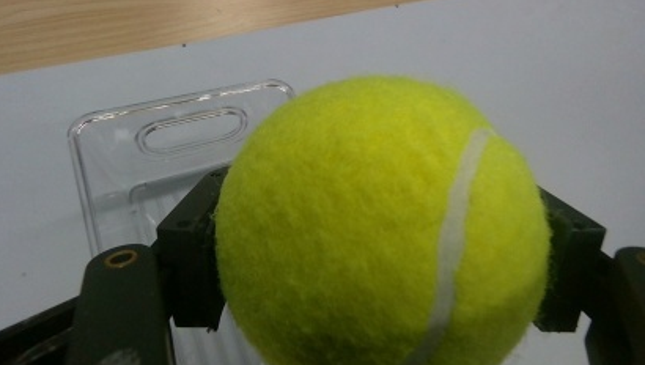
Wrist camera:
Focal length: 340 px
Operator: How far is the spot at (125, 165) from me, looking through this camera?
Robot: 0.203 m
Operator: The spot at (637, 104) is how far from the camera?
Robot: 0.349 m
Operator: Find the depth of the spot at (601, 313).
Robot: 0.068 m
